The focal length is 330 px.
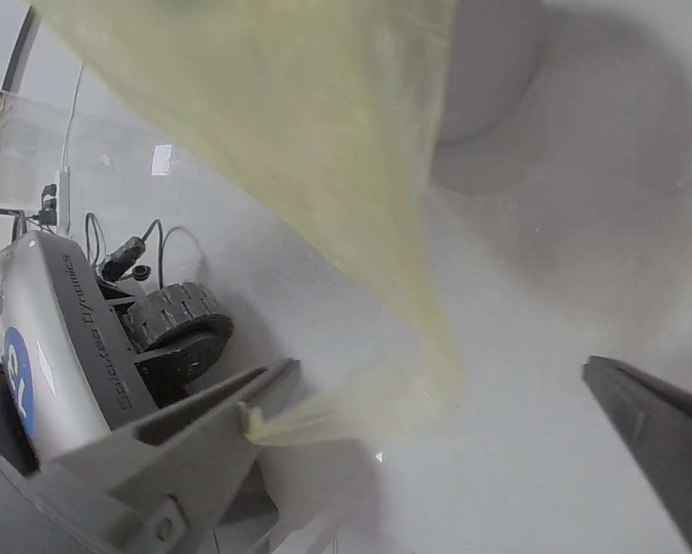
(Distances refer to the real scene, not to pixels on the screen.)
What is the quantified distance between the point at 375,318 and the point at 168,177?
0.409m

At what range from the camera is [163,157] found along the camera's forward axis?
1.679 ft

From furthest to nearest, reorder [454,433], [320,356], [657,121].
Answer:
[320,356]
[454,433]
[657,121]

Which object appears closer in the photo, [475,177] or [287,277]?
[475,177]

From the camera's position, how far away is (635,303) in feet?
0.679

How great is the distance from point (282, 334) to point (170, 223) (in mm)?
270

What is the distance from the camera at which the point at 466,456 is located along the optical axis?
30.7 cm

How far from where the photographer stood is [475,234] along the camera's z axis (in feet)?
0.889

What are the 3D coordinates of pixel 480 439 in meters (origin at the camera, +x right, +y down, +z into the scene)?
(0.122, 0.166, 0.297)

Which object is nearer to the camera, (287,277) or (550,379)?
(550,379)

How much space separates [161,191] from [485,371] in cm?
53.8

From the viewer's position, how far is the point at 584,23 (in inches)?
7.23

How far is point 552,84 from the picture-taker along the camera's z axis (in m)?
0.212

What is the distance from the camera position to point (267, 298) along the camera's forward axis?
40.7 centimetres

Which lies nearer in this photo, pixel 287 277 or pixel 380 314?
pixel 380 314

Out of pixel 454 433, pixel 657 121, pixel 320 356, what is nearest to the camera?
pixel 657 121

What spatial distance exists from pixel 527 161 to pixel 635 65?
14.0 cm

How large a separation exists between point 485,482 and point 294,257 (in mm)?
315

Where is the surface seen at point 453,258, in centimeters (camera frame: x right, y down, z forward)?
(9.5, -1.5, 28.5)

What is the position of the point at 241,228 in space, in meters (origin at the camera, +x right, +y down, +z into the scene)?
(-0.134, -0.057, 0.418)

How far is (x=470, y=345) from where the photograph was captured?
28.8 cm

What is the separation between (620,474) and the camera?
9.03 inches

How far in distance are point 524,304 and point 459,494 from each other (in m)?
0.226
